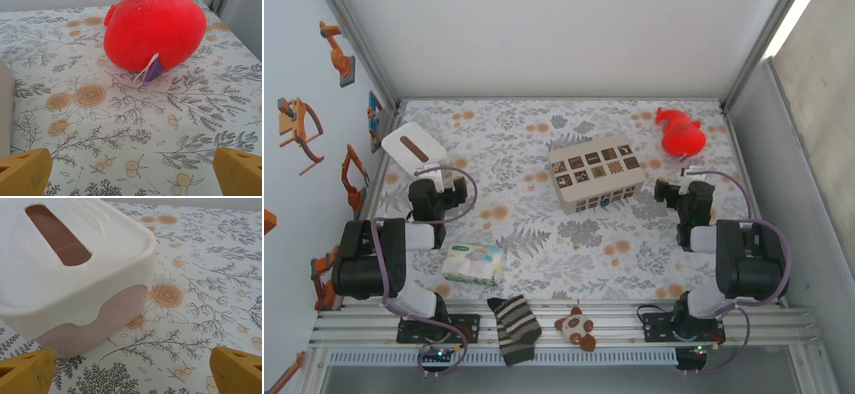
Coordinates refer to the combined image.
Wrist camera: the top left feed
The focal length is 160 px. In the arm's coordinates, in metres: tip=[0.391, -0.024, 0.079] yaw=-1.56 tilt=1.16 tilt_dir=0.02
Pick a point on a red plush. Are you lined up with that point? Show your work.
Red plush: pixel (155, 32)
Going straight down, the gripper lands at: (134, 183)
Gap right in the image: about 0.024 m
Gap up in the image: about 0.121 m
Image right, in the arm's axes = (cos(yaw), sin(yaw)) = (cos(-1.56), sin(-1.56)) = (0.011, -1.000)
Image up, in the arm's axes = (-sin(yaw), cos(yaw)) = (1.000, 0.011)
Move = gap right * image right + gap up * image up = 0.024 * (0.011, -1.000) + 0.121 * (1.000, 0.011) = (0.121, -0.023) m
New position = tip + move = (0.391, -0.024) + (0.121, -0.023) = (0.512, -0.047) m
Length of the move = sqrt(0.121^2 + (-0.023)^2) = 0.123 m
Lined up (within 0.02 m)? 0.123 >= 0.02, so no
